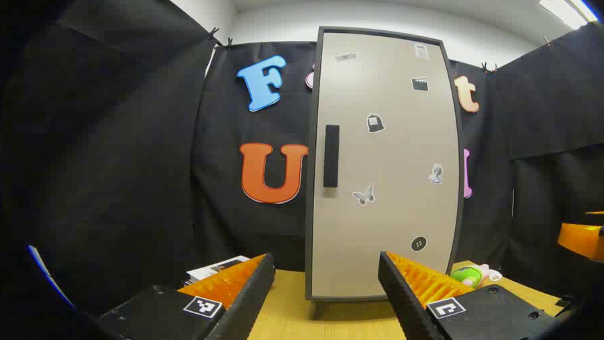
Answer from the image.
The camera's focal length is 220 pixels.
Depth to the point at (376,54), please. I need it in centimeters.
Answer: 45.9 centimeters
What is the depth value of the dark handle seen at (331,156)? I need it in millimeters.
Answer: 448 millimeters
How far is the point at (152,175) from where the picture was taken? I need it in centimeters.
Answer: 73.9 centimeters
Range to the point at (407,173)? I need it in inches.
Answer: 17.1 inches
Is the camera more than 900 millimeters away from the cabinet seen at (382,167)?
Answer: no
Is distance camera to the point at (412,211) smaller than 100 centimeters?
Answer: yes
